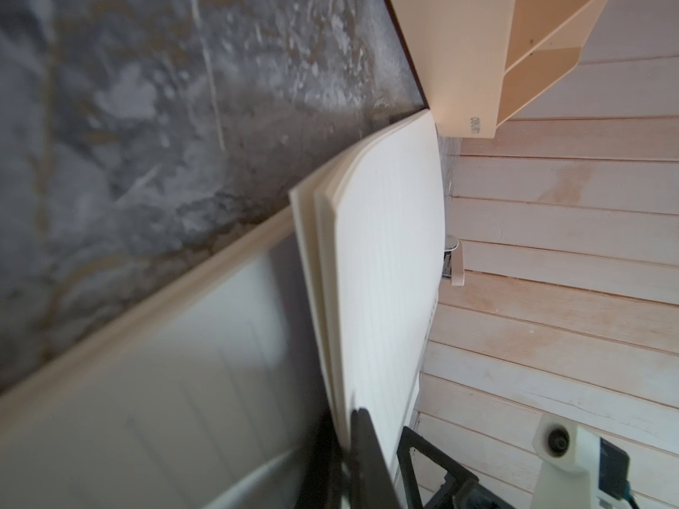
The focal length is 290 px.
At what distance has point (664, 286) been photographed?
0.400m

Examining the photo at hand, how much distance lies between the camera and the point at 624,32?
0.401 metres

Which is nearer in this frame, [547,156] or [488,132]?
[488,132]

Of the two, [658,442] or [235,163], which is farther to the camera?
[658,442]

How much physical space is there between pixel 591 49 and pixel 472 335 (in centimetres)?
45.3

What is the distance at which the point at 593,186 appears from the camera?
1.404ft

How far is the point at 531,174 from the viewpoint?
0.461m

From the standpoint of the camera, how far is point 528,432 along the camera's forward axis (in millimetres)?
490

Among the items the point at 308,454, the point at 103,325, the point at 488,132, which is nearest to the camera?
the point at 103,325

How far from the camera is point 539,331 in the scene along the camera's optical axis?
472mm

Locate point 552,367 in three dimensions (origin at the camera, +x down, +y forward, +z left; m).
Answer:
(0.178, 0.467, -0.358)

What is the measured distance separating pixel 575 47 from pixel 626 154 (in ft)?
1.083

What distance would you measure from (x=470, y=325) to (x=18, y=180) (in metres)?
0.573

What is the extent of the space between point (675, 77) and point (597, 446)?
484 millimetres

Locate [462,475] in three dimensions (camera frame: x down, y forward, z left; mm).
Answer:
(168, 226, -100)

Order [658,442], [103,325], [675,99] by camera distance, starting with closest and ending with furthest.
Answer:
1. [103,325]
2. [675,99]
3. [658,442]

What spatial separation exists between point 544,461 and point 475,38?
27.3cm

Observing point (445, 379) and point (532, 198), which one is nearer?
point (532, 198)

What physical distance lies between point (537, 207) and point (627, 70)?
202 millimetres

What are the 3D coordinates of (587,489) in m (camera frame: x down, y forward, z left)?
(0.144, 0.182, -0.164)

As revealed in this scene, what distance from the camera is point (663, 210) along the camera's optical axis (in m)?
0.395

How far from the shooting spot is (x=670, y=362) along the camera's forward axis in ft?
1.321

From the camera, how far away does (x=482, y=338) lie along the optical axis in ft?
1.677
